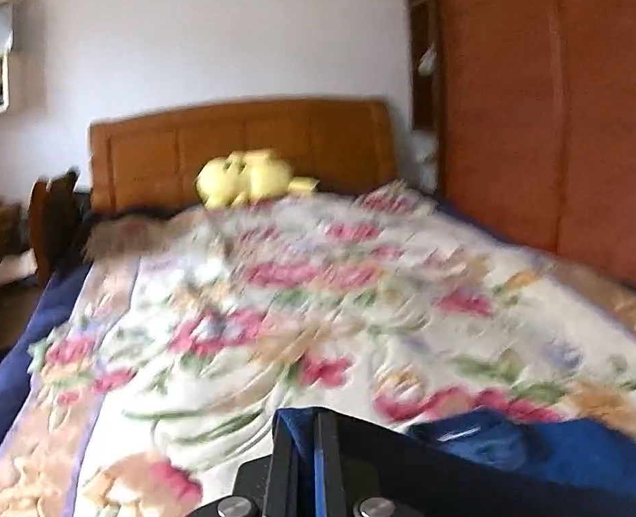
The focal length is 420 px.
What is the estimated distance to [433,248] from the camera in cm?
114.1

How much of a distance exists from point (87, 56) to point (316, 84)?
3.579 feet

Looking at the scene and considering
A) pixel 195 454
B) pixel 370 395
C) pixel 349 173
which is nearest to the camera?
pixel 195 454

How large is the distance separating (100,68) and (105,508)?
6.075 feet

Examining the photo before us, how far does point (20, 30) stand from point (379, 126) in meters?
1.825

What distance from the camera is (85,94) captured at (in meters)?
1.609

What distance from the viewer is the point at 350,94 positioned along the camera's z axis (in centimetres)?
196.4

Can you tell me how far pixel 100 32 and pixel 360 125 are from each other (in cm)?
131.5

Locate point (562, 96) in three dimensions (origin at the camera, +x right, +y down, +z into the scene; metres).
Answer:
(0.729, -0.517, 1.051)

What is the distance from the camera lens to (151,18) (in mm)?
1599

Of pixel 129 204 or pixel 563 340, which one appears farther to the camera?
pixel 129 204

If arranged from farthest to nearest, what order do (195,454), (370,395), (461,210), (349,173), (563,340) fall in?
1. (349,173)
2. (461,210)
3. (563,340)
4. (370,395)
5. (195,454)

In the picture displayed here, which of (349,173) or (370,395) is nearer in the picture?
(370,395)

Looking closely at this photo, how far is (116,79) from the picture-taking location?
5.370ft

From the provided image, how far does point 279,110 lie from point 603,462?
5.900 feet

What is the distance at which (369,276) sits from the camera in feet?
3.296

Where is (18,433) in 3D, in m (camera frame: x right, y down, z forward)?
(-0.455, 0.244, 0.474)

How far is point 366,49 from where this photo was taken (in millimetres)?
1922

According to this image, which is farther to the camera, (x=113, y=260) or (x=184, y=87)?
(x=184, y=87)

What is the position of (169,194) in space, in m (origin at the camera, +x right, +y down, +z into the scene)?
(-0.639, -0.292, 1.739)

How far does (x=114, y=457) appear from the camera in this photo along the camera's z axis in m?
0.446

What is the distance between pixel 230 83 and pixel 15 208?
1150 mm

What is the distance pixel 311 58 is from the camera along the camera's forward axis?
1.867 m
